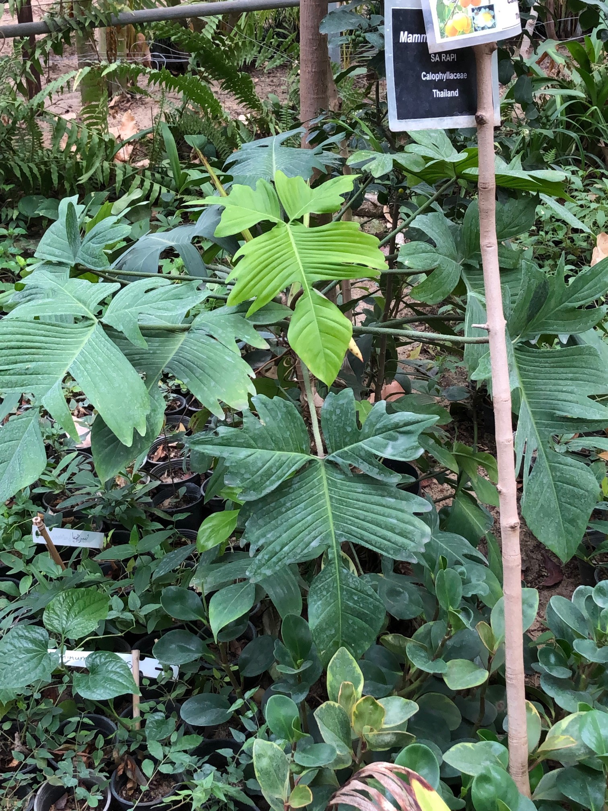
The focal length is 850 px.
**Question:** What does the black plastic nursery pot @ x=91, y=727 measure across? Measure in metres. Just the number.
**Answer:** 0.10

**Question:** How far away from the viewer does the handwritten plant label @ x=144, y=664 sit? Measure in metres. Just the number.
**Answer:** 1.43

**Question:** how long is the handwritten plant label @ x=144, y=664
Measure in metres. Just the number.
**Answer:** 0.22

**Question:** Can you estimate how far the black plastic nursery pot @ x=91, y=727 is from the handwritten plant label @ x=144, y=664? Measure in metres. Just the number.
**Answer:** 0.13

